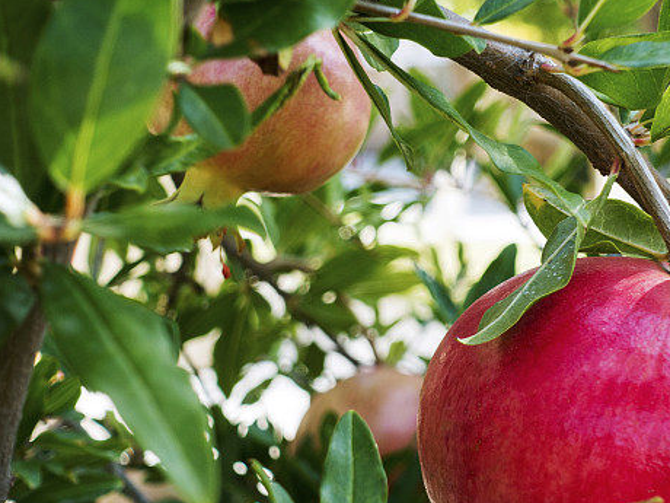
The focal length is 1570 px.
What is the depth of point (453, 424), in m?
0.373
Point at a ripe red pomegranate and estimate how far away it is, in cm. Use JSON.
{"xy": [643, 441], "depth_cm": 34.9}
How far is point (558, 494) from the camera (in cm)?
35.1
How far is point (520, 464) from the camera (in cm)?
35.6
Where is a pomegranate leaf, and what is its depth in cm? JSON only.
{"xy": [104, 61], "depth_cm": 26.9}
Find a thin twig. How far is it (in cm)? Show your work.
Position in the image: (485, 35)
Edges: (357, 3), (619, 67)
Apparent size = √((619 − 357)² + (67 − 3)²) = 270 px
True size ≈ 6.0 cm
Distance from the camera = focal length × true size ÷ apparent size = 1570 × 6.0 ÷ 270 = 34.9 cm
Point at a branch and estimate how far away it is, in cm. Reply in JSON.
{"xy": [581, 131], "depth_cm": 40.2}
